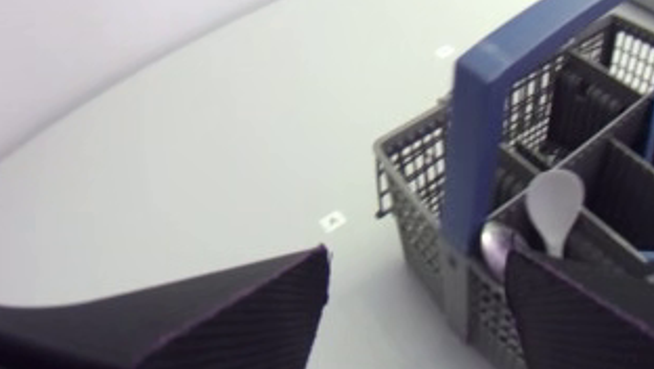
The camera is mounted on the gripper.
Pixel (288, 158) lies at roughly 42.5 cm from the camera.
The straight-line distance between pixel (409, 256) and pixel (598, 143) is 14.4 cm.
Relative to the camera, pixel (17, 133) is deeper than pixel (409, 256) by 24.2 cm.
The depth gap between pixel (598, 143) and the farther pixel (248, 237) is 15.6 cm.
